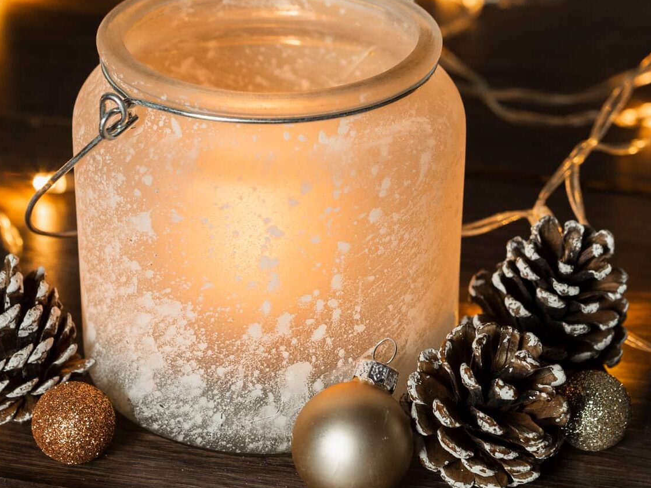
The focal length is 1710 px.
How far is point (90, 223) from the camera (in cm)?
52.0
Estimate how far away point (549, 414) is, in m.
0.502
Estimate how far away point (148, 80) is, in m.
0.491
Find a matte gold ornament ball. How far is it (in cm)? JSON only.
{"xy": [352, 443], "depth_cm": 48.7}
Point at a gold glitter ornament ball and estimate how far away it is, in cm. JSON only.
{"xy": [73, 422], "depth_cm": 51.2}
